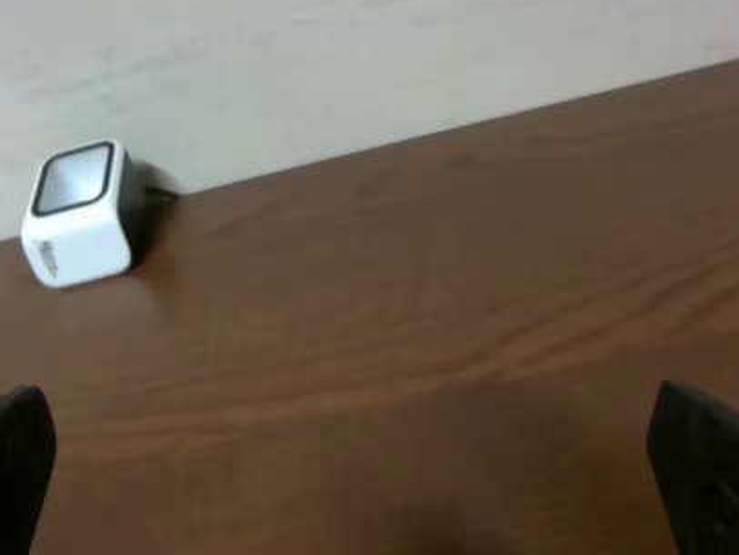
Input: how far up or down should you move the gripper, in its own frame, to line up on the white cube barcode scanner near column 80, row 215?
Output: 0.122 meters down
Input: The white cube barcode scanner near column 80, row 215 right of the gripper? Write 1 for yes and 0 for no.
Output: 0
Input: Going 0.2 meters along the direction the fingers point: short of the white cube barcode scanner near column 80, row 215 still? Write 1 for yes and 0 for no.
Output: 1
